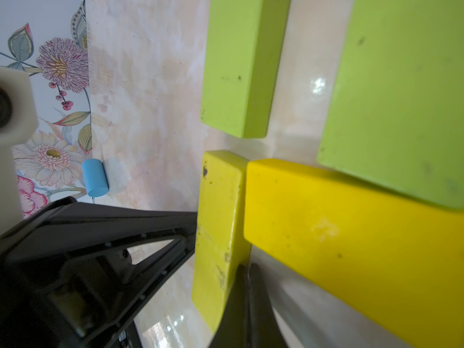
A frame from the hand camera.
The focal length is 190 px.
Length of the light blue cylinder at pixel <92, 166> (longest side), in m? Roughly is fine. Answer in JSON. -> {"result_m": 0.06}
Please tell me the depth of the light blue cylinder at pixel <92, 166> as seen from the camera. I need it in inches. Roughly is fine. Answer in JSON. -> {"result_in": 13}
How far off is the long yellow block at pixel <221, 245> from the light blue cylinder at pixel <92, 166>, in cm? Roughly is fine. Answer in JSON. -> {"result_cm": 36}
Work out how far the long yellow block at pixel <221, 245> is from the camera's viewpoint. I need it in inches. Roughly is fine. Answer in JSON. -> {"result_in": 3}
